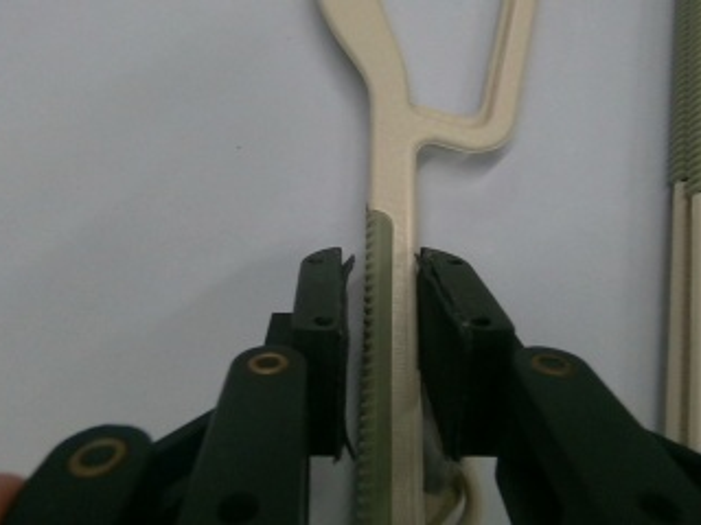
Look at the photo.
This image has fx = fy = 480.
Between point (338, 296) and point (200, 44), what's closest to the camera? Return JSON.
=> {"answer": "point (338, 296)"}
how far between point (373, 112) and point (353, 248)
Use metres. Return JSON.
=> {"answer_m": 0.039}
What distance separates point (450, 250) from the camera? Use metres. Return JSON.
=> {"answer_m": 0.118}
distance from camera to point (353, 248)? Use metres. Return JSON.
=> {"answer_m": 0.111}
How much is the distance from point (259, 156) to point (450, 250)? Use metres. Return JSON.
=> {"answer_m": 0.055}
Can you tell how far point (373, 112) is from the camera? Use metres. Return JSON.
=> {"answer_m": 0.125}
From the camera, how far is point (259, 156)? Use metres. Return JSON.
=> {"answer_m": 0.124}
